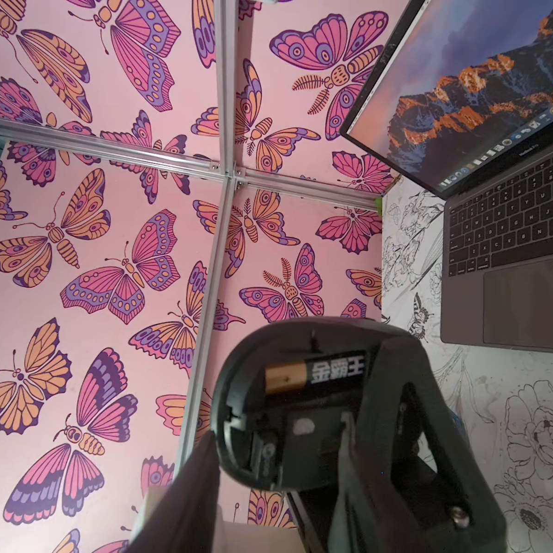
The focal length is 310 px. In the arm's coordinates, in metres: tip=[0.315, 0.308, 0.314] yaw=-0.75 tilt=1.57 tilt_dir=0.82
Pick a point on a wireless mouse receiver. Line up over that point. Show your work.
Wireless mouse receiver: at (265, 452)
Going straight down, the gripper lands: right of the picture
Offset right in the picture ≈ -0.012 m
Offset up in the picture ≈ 0.007 m
Picture right, in the arm's axes = (cos(yaw), sin(yaw)) = (cos(-0.75), sin(-0.75)) = (0.732, -0.682)
Picture up, in the arm's axes = (-sin(yaw), cos(yaw)) = (0.682, 0.732)
Move = offset right × picture right + offset up × picture up = -0.012 × (0.732, -0.682) + 0.007 × (0.682, 0.732) = (-0.004, 0.013) m
New position = tip + move = (0.315, 0.308) + (-0.004, 0.013) = (0.311, 0.321) m
Length of the move = √((-0.004)² + 0.013²) = 0.014 m
Lined up already (within 0.02 m)? 0.014 < 0.02, so yes
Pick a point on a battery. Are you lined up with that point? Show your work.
Battery: at (316, 375)
Going straight down, the gripper lands: right of the picture
Offset right in the picture ≈ 0.008 m, ignoring height (the point only appears left of the landing spot because of the viewpoint)
Offset up in the picture ≈ 0.022 m
Picture right, in the arm's axes = (cos(yaw), sin(yaw)) = (cos(-0.75), sin(-0.75)) = (0.732, -0.682)
Picture up, in the arm's axes = (-sin(yaw), cos(yaw)) = (0.682, 0.732)
Move = offset right × picture right + offset up × picture up = 0.008 × (0.732, -0.682) + 0.022 × (0.682, 0.732) = (0.021, 0.011) m
New position = tip + move = (0.315, 0.308) + (0.021, 0.011) = (0.336, 0.319) m
Length of the move = √(0.021² + 0.011²) = 0.024 m
Lined up (within 0.02 m)? 0.024 ≥ 0.02, so no
